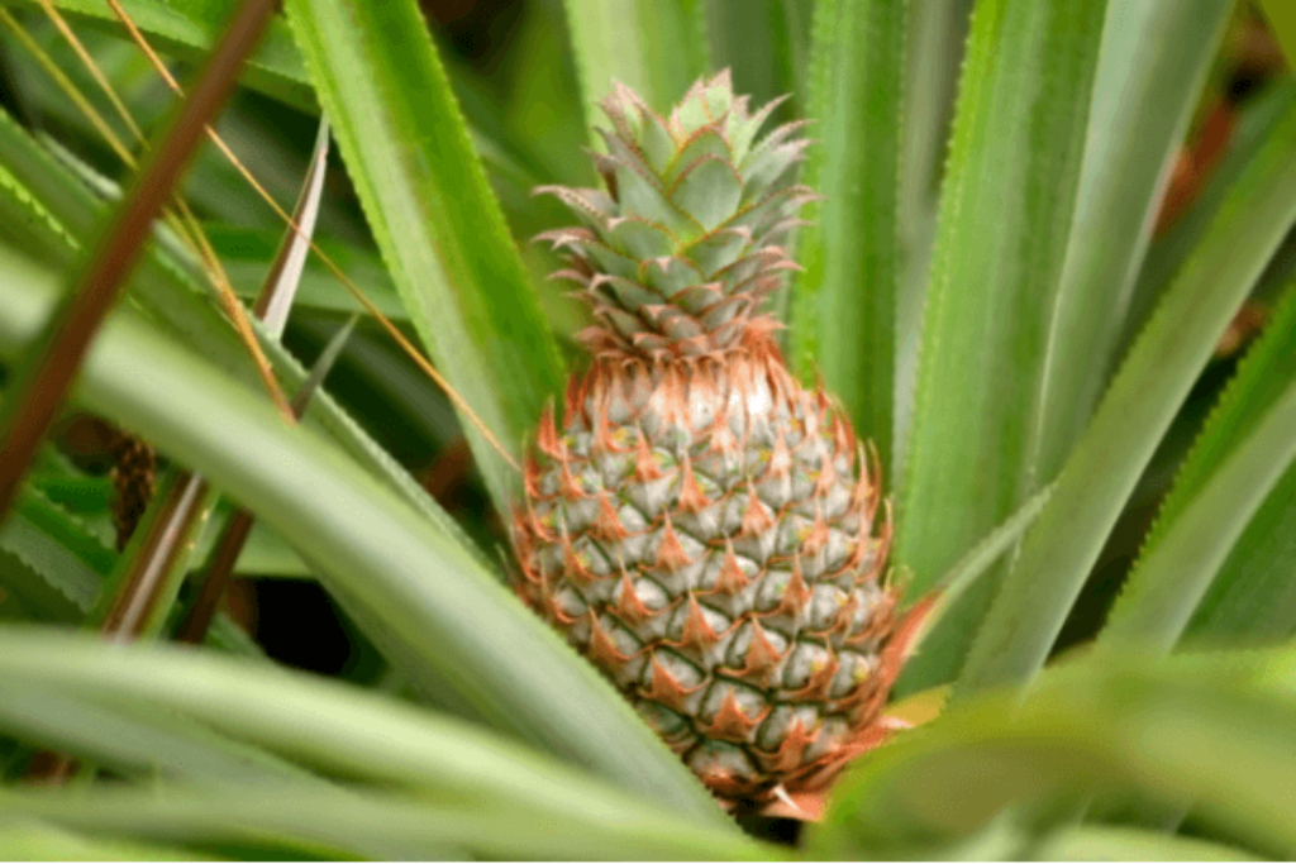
Query: will need to grip the pineapple at (706, 467), how wide is it
(Unit: centimetres) No need to be exact. Leave out the unit.
Result: 11
Query: In the real world, how wide is the pineapple crown at (682, 225) in centimetres? No need to be exact. Leave out the unit.
Result: 9
Query: Say how far the pineapple at (706, 467) is from the pineapple crown at (682, 225). (Unit: centimetres) No need to be exact. Leave out the unit.
Result: 8
